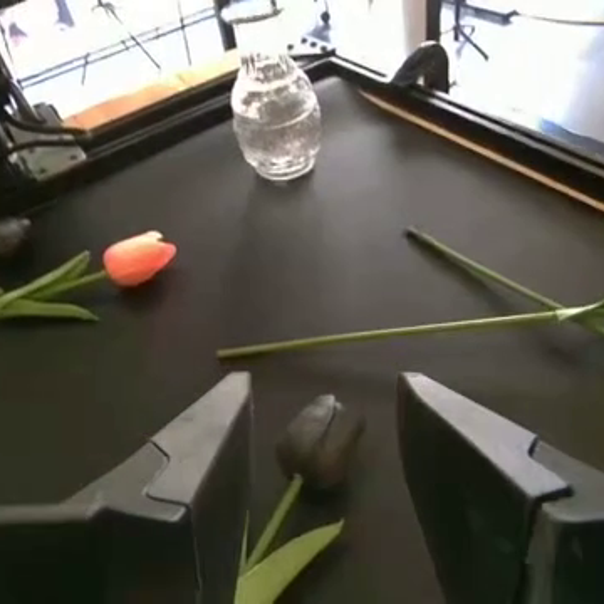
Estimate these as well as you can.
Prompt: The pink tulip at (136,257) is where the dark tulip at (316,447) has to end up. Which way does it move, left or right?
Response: Left

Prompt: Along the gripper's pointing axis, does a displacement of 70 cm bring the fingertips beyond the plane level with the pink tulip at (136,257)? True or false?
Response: True

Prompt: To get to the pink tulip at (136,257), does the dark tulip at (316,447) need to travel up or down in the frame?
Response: Up

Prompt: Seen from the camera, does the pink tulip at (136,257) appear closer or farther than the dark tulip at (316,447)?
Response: Farther

